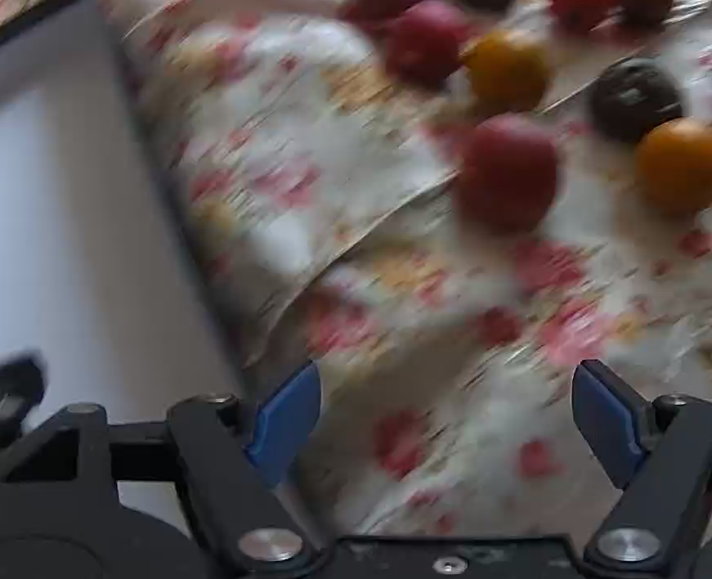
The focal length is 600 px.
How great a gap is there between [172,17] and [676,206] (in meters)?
0.26

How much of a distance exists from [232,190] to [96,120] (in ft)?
0.37

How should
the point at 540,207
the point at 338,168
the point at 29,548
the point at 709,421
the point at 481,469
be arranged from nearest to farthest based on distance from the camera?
the point at 29,548
the point at 709,421
the point at 481,469
the point at 540,207
the point at 338,168

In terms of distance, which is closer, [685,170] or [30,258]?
[685,170]

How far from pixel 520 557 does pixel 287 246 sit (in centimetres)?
18.7

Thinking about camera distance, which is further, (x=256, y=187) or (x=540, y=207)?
(x=256, y=187)

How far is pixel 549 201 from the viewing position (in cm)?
21.6

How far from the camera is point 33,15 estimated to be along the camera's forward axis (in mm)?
304

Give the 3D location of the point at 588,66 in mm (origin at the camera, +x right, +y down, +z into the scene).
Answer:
(106, -103, 255)

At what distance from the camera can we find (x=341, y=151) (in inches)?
9.63

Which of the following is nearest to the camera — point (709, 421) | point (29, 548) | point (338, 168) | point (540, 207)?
point (29, 548)

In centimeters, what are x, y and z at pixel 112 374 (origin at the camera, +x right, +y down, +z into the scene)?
(-10.4, 3.8, 24.5)

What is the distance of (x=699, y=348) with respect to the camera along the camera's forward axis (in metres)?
0.20

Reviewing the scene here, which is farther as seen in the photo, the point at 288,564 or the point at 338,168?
the point at 338,168

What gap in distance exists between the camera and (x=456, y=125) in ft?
0.82

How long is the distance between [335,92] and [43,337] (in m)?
0.17

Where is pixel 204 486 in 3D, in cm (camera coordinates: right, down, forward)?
(-1.9, 2.5, 7.2)

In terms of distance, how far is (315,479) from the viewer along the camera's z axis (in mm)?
218

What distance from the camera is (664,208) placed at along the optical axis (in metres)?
0.21

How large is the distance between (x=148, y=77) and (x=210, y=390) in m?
0.17

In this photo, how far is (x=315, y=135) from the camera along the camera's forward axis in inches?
9.87

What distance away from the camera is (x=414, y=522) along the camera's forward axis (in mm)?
188

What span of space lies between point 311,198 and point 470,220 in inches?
2.50
